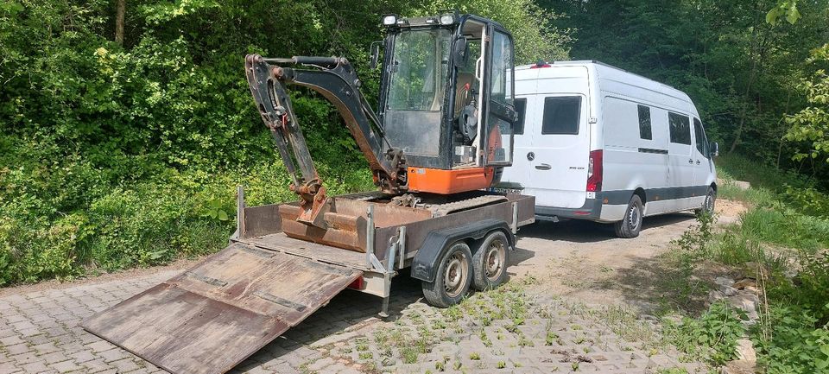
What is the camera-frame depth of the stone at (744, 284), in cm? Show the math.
Edges: (733, 286), (756, 280)
True size across the view ~ 27.2 cm
Size in pixels = sqrt((756 - 733)**2 + (286 - 280)**2) = 24 px
Focal length ~ 580 px
Distance from the camera = focal length * true size / size in pixels = 580 * 27.2 / 24 = 657.3 cm
